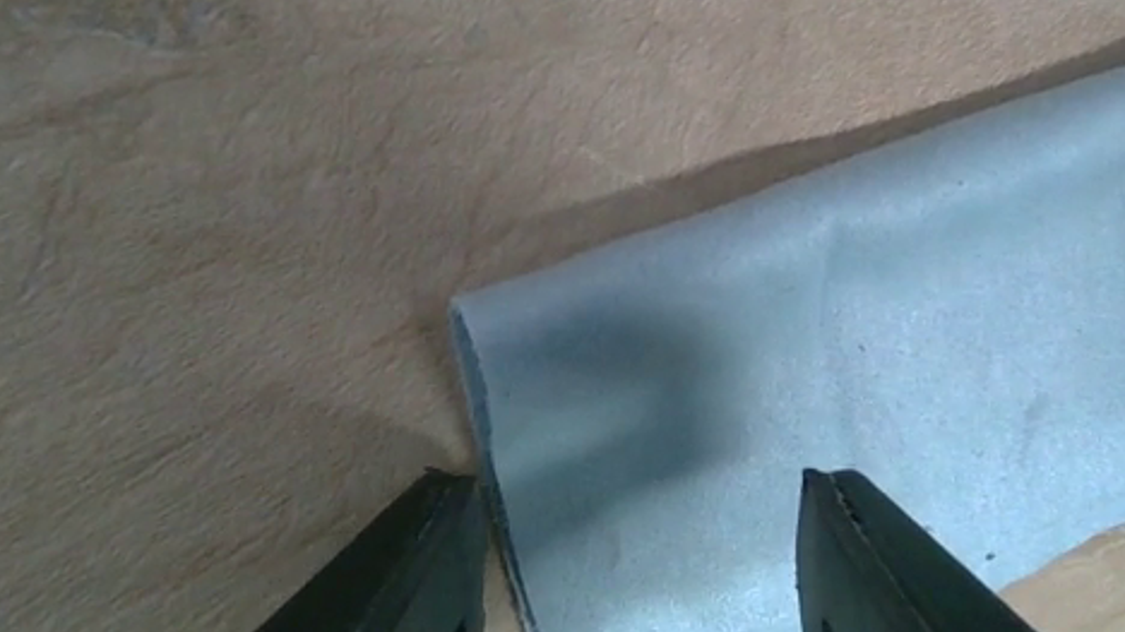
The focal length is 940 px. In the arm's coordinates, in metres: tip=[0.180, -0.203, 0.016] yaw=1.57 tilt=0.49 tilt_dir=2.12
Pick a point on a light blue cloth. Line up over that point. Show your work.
Light blue cloth: pixel (1018, 316)
Going straight down, the gripper lands at: (613, 488)
Offset right in the image ~ 0.057 m
Offset up in the image ~ 0.010 m
Image right, in the arm's axes = (cos(yaw), sin(yaw)) = (cos(1.57), sin(1.57)) = (0.001, 1.000)
Image up, in the arm's axes = (-sin(yaw), cos(yaw)) = (-1.000, 0.001)
Move = offset right * image right + offset up * image up = 0.057 * (0.001, 1.000) + 0.010 * (-1.000, 0.001) = (-0.010, 0.057) m
Goal = tip + move = (0.180, -0.203) + (-0.010, 0.057) = (0.170, -0.146) m
Distance to move = sqrt((-0.010)**2 + 0.057**2) = 0.058 m
Lined up already (within 0.02 m)? 0.058 >= 0.02, so no
